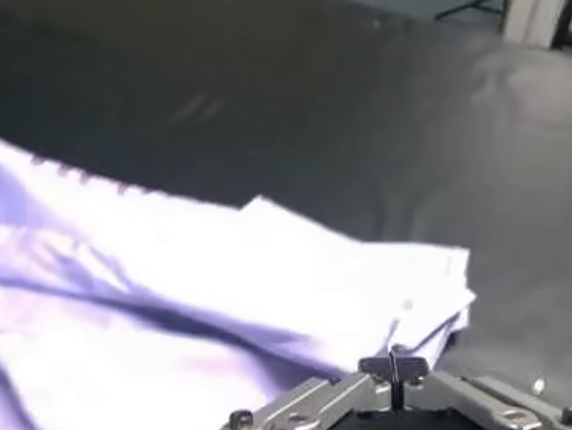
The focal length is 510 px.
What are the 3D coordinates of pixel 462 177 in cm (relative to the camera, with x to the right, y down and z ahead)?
(13.5, -2.9, 37.3)

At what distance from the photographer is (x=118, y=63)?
0.485 m

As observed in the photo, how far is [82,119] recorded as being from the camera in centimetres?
42.9

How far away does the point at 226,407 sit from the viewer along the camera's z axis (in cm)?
25.3

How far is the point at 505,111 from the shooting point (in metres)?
0.429

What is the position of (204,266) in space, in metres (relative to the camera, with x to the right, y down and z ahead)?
(-0.046, 0.030, 0.307)

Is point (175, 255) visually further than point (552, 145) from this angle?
No

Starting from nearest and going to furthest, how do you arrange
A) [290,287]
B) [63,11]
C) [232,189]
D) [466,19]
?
[290,287], [232,189], [63,11], [466,19]

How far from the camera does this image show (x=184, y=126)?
0.422 m

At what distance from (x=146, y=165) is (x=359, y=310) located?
0.203 meters

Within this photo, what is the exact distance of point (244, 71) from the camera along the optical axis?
47.6cm

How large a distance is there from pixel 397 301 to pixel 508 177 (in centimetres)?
16.4

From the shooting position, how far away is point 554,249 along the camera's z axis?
0.321 m

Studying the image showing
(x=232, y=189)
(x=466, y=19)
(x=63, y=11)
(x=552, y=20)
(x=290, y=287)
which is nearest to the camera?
(x=290, y=287)

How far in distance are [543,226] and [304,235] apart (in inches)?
6.70

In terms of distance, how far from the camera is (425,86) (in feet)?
1.497

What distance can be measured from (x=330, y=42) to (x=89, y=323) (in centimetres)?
35.2

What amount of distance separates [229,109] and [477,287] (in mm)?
250

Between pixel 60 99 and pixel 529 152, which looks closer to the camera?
pixel 529 152

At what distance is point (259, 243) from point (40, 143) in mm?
198

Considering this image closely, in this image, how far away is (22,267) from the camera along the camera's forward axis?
319 millimetres

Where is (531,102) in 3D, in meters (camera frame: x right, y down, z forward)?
(0.224, -0.104, 0.438)

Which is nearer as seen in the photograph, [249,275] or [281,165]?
[249,275]
